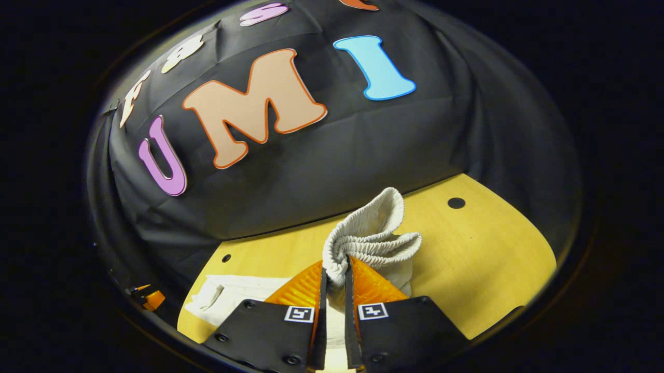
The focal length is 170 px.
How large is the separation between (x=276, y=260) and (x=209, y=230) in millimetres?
549

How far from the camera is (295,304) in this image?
0.071 meters

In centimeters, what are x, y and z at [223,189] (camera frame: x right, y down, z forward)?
(-48.4, -0.4, 62.3)

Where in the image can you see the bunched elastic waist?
(371,235)

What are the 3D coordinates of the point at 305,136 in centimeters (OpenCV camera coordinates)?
(-9.0, -19.9, 50.7)

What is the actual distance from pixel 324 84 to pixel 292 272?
674mm

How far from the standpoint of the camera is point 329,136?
20.01 inches

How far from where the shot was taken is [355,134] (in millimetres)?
508

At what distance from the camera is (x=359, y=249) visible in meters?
0.146

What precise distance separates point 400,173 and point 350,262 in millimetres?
540

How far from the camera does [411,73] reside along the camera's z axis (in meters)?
0.366

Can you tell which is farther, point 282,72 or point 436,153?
point 436,153

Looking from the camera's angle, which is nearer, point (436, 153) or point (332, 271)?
point (332, 271)

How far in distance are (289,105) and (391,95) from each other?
1.054 feet

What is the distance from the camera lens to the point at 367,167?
57.1cm

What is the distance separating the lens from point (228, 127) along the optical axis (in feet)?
1.518

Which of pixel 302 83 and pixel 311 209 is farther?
pixel 311 209

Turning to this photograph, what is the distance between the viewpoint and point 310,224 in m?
0.725
